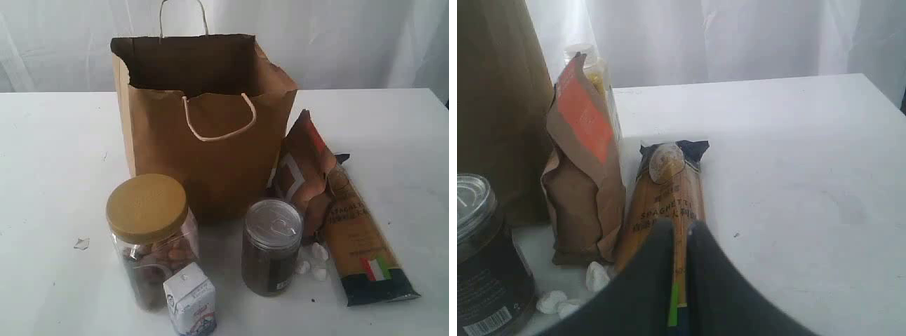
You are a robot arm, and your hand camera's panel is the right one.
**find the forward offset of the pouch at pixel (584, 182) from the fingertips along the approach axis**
Around 0.161 m forward.

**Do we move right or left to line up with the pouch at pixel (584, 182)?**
Hmm, left.

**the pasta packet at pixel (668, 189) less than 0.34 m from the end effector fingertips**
yep

